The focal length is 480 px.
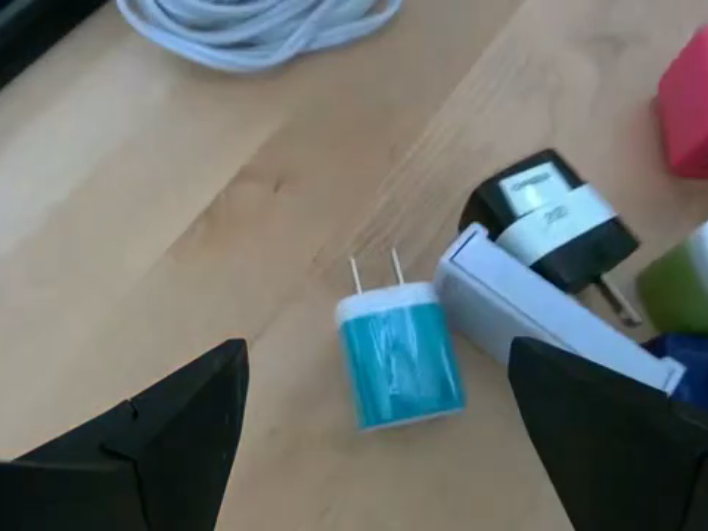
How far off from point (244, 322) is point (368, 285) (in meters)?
0.043

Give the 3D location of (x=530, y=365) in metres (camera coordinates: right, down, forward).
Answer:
(0.036, 0.020, 0.099)

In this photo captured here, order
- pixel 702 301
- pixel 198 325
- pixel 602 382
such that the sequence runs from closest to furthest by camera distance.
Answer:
pixel 602 382, pixel 702 301, pixel 198 325

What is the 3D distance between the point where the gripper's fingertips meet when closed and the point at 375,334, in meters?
0.017

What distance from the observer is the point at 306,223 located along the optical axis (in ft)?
0.562

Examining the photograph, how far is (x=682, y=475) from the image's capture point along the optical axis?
0.204 feet

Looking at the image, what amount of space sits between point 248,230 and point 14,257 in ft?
0.283

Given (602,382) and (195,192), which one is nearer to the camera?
(602,382)

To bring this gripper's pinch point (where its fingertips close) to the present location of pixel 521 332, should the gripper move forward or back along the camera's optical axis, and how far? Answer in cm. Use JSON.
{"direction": "forward", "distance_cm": 2.0}

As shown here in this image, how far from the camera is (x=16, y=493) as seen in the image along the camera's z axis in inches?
1.53

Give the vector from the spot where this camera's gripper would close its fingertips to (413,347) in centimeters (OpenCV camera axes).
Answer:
(1.0, 0.1, 1.5)

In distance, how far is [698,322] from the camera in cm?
13.4

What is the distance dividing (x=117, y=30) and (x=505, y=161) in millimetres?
178

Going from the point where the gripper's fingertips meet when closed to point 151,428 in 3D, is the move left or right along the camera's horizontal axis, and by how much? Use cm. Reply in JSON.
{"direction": "left", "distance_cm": 3.3}

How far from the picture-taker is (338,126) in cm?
18.7

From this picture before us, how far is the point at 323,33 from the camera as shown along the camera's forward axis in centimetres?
19.4

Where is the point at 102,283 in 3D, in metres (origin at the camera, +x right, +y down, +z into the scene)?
(-0.088, 0.006, 0.163)

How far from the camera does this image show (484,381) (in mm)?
149

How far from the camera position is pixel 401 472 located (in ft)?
0.457

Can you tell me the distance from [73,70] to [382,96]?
0.441 feet

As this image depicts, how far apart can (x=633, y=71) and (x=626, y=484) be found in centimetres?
18.1

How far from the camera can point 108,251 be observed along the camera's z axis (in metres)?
0.168

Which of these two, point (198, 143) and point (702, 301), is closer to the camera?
point (702, 301)

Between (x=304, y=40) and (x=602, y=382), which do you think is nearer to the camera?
(x=602, y=382)

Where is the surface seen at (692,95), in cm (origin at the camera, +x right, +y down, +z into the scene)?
(11.4, -5.7, 16.5)

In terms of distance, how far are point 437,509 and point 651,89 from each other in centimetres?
17.7

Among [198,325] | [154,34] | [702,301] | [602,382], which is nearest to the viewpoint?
[602,382]
